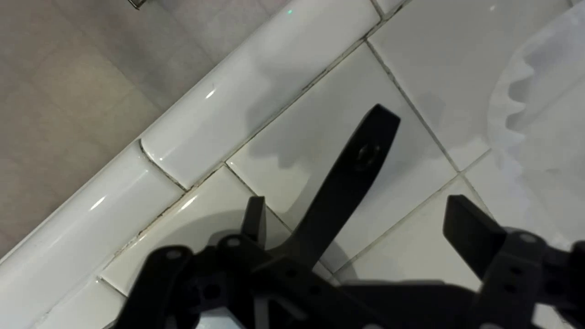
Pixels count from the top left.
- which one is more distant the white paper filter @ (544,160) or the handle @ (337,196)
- The white paper filter.
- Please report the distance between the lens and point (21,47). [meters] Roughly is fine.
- Around 0.99 meters.
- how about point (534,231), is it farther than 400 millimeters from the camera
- No.
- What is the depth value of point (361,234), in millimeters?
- Around 230 millimeters.
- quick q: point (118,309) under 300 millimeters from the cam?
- Yes.
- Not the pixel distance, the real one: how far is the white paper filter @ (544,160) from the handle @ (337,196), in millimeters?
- Around 167 millimeters.
